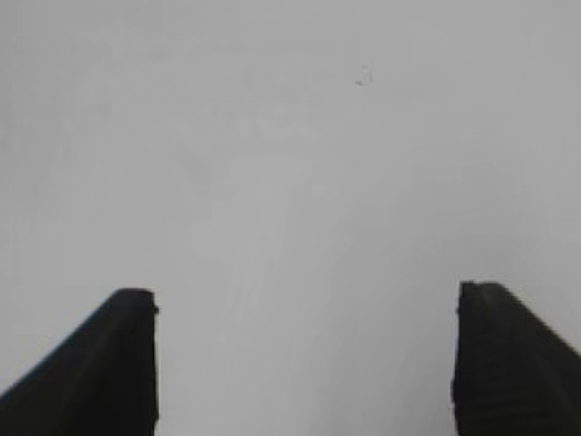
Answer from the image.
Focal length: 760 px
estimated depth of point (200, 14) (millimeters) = 514
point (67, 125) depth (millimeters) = 465
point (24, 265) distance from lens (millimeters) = 413
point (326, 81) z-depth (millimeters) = 473
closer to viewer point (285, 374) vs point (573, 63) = point (285, 374)
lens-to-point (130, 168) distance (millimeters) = 444
